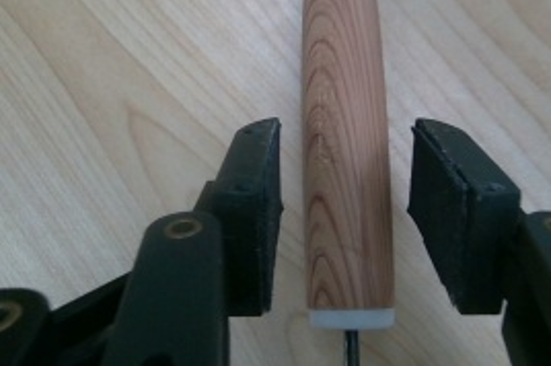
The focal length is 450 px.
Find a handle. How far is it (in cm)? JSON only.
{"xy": [348, 208], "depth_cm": 11.0}
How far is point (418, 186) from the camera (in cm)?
9.7
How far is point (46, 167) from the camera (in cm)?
13.1
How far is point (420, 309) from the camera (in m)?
0.122
